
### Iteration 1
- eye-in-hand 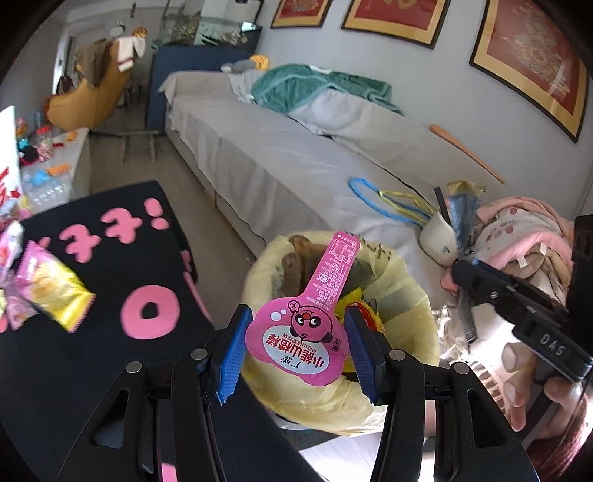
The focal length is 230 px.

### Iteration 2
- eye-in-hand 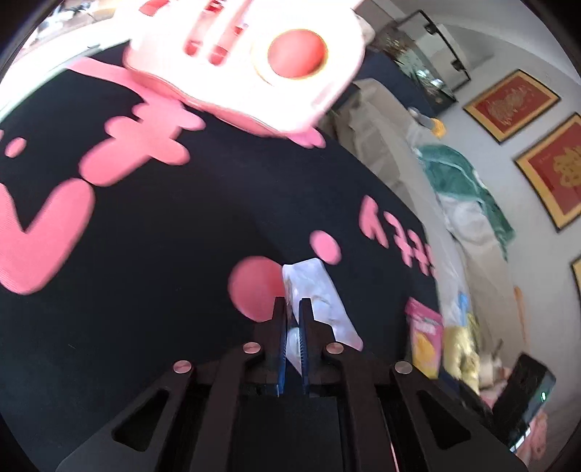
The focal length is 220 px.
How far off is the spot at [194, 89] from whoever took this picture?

13 centimeters.

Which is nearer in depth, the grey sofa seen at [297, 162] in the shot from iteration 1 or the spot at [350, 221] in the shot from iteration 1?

The spot at [350, 221] in the shot from iteration 1.

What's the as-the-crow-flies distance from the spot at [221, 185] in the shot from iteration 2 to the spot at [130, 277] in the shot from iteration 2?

8 centimeters.

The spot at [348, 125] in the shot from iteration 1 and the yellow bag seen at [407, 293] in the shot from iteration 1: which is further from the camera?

The spot at [348, 125] in the shot from iteration 1.

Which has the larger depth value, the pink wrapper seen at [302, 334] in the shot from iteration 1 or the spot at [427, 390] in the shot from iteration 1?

The pink wrapper seen at [302, 334] in the shot from iteration 1.

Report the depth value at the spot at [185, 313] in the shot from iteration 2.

10 centimeters.

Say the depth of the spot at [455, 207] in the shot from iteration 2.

118 centimeters.

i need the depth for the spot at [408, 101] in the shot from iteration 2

160 centimeters.

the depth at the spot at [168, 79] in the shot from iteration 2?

11 centimeters.

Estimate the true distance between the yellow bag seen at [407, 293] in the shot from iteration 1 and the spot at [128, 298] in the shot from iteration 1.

32 centimeters.

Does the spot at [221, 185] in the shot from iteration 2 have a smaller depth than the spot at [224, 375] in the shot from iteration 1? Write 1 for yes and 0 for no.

0

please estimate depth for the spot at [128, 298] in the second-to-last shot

17 centimeters.

